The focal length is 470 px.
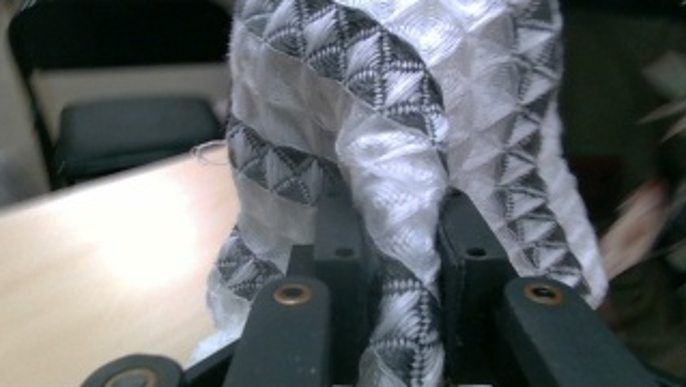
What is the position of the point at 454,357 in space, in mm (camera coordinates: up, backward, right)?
(-29, -81, 19)

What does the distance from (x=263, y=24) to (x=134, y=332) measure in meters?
0.282

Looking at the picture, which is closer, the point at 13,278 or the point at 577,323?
the point at 577,323

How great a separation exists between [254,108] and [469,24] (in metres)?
0.052

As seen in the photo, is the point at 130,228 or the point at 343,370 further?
the point at 130,228

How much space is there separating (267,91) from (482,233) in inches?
2.18

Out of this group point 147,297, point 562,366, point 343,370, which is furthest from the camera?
point 147,297

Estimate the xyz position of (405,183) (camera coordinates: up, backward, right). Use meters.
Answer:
(0.002, -0.085, 0.011)

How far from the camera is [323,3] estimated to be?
3.64 inches

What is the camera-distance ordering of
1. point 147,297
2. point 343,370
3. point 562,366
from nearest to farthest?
point 562,366 → point 343,370 → point 147,297

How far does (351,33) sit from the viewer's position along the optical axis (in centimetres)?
9.0

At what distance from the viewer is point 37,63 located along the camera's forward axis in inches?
34.46

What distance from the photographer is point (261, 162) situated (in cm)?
12.1

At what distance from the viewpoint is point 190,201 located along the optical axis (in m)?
0.461

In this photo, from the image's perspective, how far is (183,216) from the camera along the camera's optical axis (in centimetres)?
43.9

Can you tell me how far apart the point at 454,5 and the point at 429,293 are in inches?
2.22

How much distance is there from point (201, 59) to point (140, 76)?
416mm

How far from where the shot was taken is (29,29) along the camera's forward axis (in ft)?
2.702

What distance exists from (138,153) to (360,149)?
1.077m

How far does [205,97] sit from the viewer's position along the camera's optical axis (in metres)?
1.354

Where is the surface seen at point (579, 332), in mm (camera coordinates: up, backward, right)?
(-18, -62, 31)

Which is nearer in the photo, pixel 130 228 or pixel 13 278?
pixel 13 278

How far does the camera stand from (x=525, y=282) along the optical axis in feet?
0.240
